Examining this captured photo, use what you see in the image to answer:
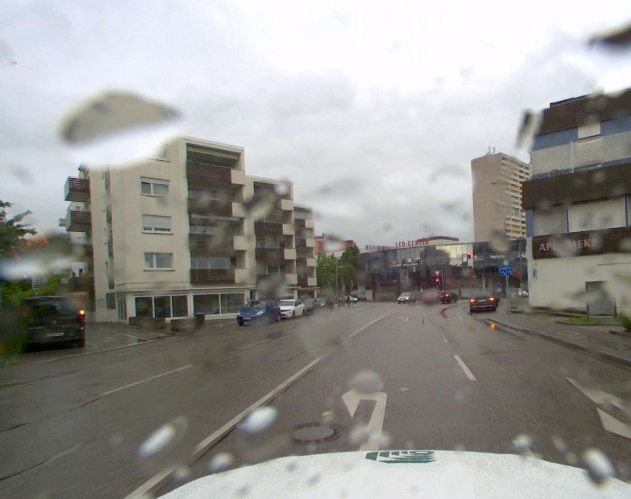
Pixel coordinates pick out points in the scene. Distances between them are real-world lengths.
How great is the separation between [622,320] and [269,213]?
139ft

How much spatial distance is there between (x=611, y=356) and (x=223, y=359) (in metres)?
9.30

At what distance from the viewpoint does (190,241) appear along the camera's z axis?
35317 millimetres

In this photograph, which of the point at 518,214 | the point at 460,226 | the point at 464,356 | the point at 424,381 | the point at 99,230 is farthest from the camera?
the point at 99,230

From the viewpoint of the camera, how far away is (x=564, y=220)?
26552mm

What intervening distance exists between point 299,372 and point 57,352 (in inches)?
483

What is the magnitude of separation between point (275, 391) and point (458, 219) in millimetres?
21966

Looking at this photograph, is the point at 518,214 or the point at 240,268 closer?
the point at 518,214

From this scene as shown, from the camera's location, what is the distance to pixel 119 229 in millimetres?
34468

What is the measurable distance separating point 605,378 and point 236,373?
6978 mm

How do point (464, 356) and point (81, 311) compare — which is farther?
point (81, 311)

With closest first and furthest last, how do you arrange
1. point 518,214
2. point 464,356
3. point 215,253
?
point 464,356
point 518,214
point 215,253

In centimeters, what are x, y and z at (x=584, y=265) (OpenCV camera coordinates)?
(1799, 97, 2540)

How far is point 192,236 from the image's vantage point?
1397 inches

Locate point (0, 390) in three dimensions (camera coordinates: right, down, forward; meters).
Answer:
(-6.18, 2.85, 9.54)

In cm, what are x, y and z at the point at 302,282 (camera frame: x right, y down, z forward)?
(-147, 474, 6073)

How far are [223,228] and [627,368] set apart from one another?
34955 mm

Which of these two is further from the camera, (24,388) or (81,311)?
(81,311)

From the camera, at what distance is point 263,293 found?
4717 centimetres

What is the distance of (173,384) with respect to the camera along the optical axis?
8.26 meters

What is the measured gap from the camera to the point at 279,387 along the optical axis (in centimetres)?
692

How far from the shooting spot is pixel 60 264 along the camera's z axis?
3489 inches

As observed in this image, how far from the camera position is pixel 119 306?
116 ft
